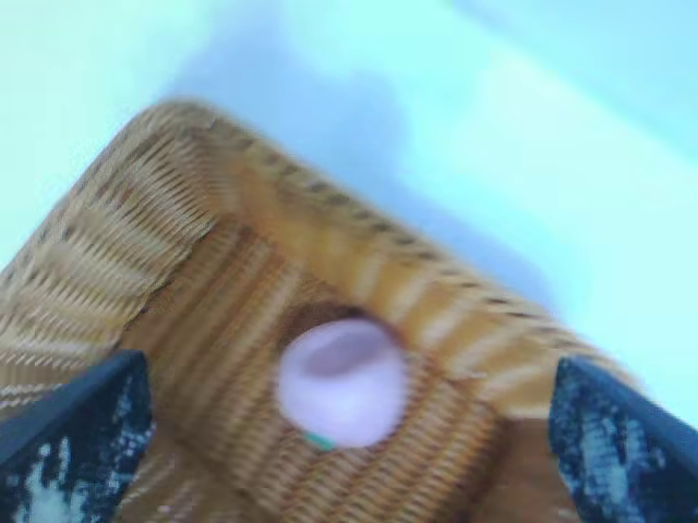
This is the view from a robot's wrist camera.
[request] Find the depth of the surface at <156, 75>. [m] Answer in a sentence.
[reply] The surface at <156, 75> appears at a camera distance of 0.360m.
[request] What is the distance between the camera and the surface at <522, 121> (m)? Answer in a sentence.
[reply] The depth of the surface at <522, 121> is 0.356m.
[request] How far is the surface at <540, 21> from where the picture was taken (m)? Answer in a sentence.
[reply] The z-distance from the camera to the surface at <540, 21> is 0.359m.
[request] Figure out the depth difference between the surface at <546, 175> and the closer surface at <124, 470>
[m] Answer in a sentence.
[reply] The depth of the surface at <546, 175> exceeds that of the surface at <124, 470> by 0.241m.
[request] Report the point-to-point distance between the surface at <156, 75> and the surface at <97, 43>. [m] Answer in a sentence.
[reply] distance from the surface at <156, 75> to the surface at <97, 43> is roughly 0.046m
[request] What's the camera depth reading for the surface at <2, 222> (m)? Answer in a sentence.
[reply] The surface at <2, 222> appears at a camera distance of 0.342m.
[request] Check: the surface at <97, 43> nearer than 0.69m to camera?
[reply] Yes
